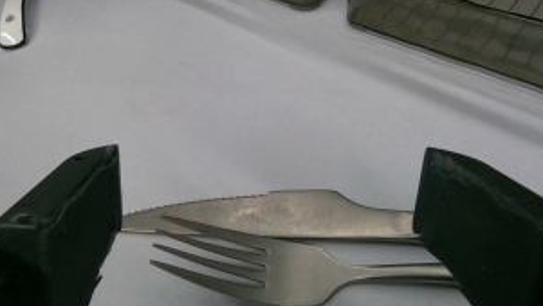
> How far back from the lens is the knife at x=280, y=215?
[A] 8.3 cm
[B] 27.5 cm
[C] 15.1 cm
[C] 15.1 cm
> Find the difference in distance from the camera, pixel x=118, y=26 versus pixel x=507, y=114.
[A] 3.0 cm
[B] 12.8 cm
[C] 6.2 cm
[C] 6.2 cm
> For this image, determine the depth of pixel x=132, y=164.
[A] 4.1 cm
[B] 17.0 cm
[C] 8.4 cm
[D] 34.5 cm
[B] 17.0 cm
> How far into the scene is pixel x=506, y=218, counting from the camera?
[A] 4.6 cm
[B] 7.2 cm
[B] 7.2 cm
